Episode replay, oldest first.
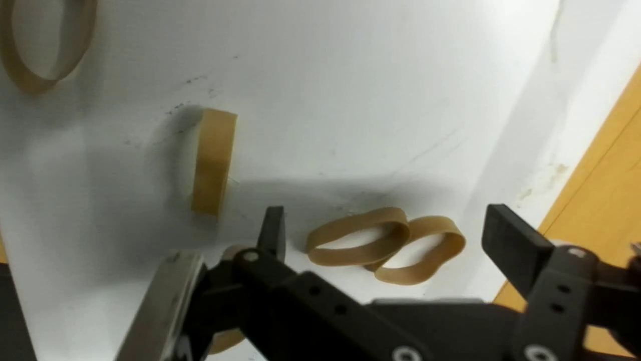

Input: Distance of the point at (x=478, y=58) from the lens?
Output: ~0.152 m
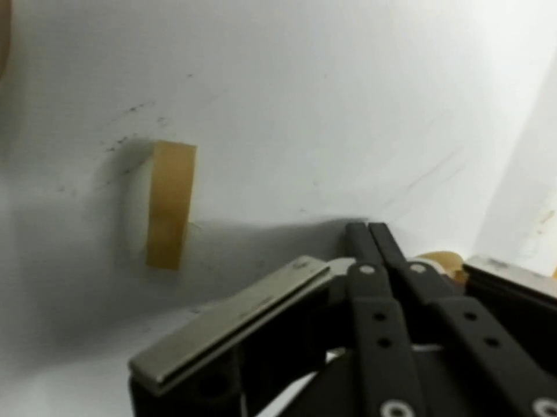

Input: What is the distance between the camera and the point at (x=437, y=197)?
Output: ~0.169 m
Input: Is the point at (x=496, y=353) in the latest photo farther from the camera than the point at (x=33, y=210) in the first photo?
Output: nope
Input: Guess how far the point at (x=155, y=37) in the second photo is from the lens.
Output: ~0.132 m
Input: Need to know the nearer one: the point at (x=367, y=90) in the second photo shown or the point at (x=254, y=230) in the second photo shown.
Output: the point at (x=367, y=90) in the second photo shown
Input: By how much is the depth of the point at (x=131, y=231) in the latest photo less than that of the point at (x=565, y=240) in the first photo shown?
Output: 0.249 m
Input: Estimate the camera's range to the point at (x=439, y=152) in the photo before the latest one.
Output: ~0.173 m
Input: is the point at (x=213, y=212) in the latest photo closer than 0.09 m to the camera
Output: nope
